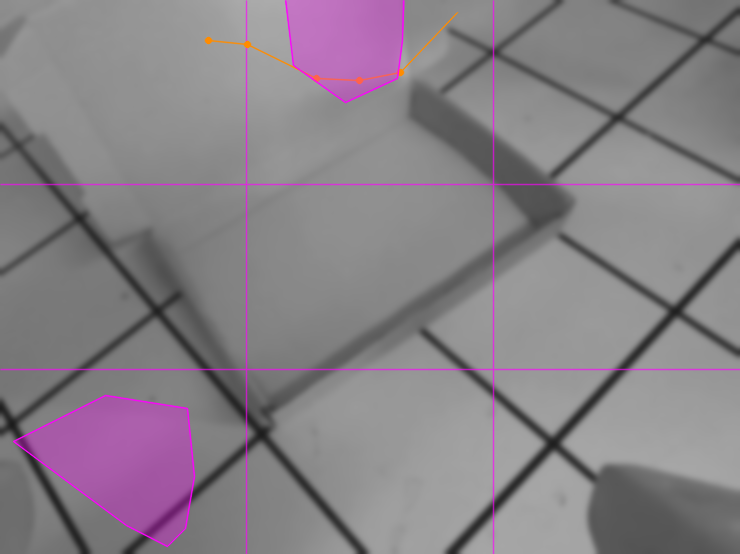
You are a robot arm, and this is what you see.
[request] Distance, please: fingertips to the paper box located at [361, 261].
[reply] 24.9 cm
